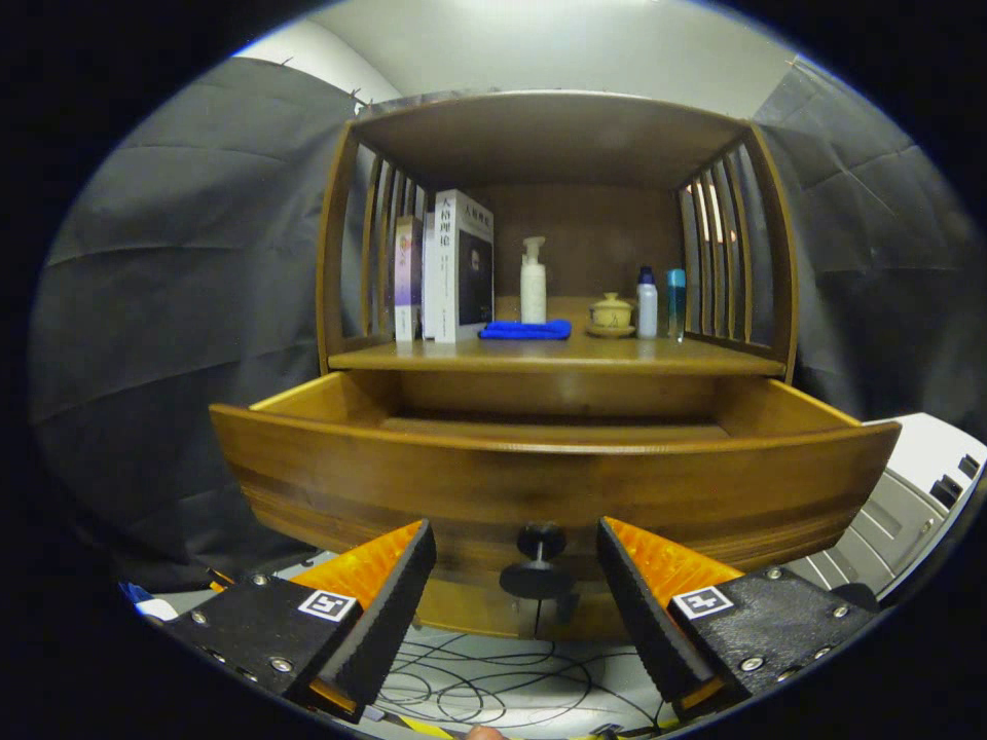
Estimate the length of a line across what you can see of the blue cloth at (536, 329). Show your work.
Actual size ≈ 13.8 cm
Endpoints: (483, 329), (571, 329)
Size in the image = 571 − 483 = 88 px
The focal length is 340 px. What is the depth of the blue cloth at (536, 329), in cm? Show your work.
Distance = focal length × actual size ÷ size in the image = 340 × 13.8 ÷ 88 = 53.3 cm
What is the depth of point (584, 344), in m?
0.45
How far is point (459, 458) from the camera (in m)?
0.17
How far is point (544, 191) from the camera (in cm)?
58.3
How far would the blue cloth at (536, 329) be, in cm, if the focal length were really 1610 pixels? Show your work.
Distance = focal length × actual size ÷ size in the image = 1610 × 13.8 ÷ 88 = 252.5 cm
